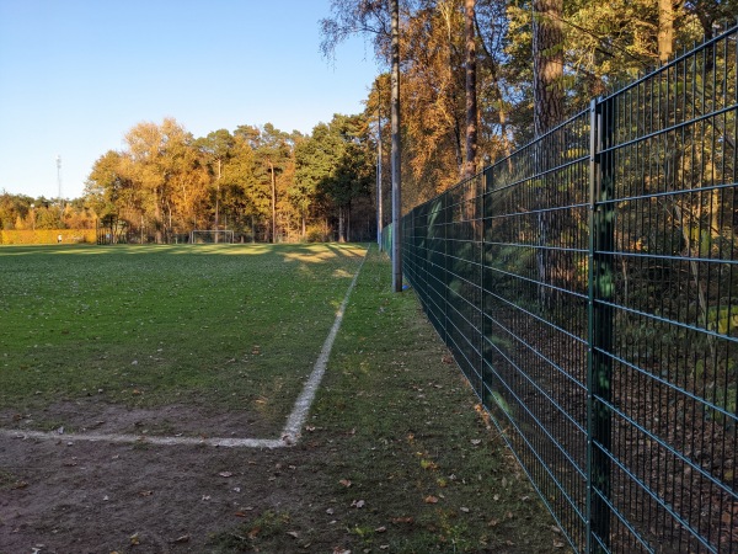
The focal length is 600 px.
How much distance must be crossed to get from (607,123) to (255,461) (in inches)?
130

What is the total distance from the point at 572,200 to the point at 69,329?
373 inches

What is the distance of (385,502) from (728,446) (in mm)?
2610

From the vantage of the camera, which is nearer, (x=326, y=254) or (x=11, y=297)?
(x=11, y=297)

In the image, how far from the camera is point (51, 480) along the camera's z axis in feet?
13.3

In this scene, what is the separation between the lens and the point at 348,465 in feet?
14.1

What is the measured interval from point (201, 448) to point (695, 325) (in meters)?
3.80

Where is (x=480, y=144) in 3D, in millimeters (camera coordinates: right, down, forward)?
(5008, -5949, 26922)

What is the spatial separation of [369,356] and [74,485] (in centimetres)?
456

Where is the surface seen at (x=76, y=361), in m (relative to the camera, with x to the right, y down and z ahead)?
(-3.76, 1.09, 7.71)

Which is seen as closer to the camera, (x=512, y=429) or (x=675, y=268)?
(x=675, y=268)

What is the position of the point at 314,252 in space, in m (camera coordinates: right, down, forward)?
(-4.18, -1.83, 45.75)

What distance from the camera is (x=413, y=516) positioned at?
140 inches

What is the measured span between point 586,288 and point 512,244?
1.40 m

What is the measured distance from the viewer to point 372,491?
12.8ft

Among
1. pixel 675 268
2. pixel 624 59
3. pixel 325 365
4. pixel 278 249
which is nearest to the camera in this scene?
pixel 675 268

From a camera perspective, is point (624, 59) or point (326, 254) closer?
point (624, 59)

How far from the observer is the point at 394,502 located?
375 cm

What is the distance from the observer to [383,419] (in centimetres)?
537

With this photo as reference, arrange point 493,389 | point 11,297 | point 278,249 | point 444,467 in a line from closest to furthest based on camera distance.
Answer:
point 444,467 → point 493,389 → point 11,297 → point 278,249

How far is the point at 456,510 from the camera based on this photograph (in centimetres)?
365

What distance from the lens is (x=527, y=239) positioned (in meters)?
3.89

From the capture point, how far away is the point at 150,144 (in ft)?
243
